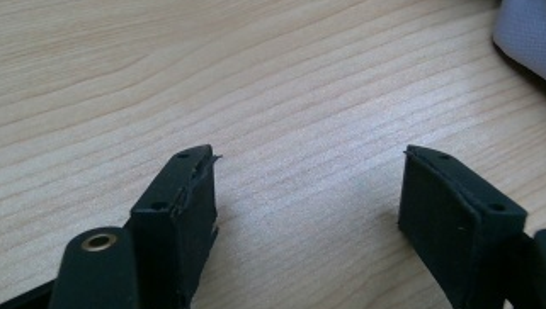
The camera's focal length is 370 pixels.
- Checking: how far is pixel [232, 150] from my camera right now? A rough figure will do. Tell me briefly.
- The camera is 121 mm from pixel [232, 150].
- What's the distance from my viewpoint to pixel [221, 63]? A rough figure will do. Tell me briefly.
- Around 140 mm.
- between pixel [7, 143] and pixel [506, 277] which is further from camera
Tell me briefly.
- Looks like pixel [7, 143].
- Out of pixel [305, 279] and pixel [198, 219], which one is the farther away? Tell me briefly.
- Probably pixel [305, 279].
